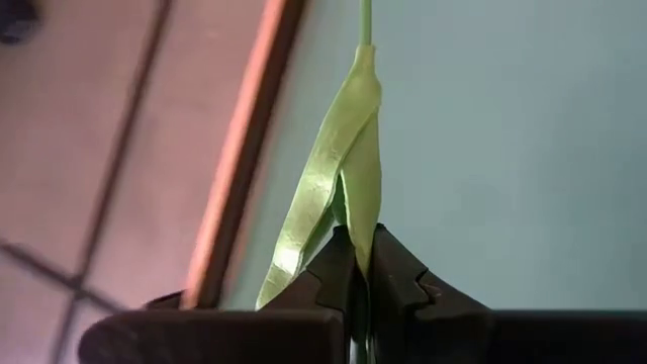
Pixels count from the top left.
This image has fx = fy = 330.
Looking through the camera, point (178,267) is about 133 cm away.
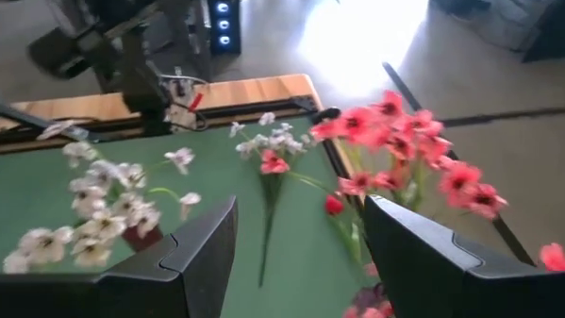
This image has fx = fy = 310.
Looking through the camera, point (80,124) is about 68 cm away.
